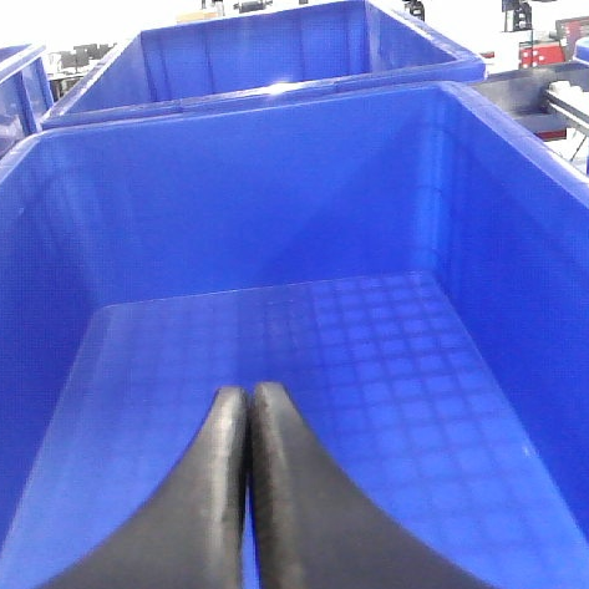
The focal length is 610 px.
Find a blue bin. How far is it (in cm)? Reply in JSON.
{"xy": [219, 65], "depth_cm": 90.0}
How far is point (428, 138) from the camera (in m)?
0.463
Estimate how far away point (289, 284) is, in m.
0.530
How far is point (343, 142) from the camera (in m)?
0.466
